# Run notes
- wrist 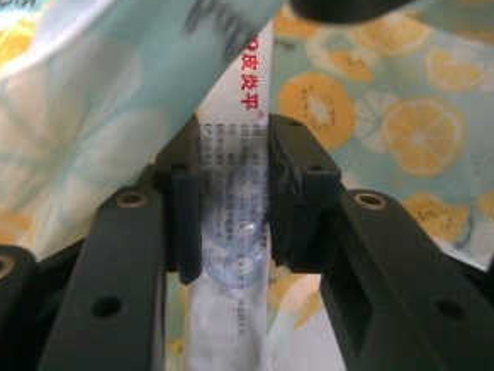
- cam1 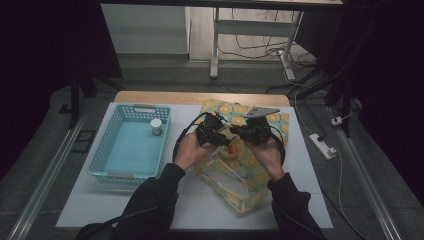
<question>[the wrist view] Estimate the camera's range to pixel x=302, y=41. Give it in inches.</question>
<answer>9.1 inches</answer>
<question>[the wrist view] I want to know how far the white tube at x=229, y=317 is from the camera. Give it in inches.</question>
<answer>3.9 inches</answer>
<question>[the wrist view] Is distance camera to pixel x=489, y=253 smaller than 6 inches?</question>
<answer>no</answer>
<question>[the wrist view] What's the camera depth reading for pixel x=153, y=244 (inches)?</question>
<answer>2.6 inches</answer>
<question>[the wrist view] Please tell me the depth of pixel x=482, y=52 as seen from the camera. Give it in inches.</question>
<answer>8.9 inches</answer>
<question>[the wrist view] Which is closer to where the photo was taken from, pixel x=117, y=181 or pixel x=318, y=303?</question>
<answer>pixel x=117, y=181</answer>
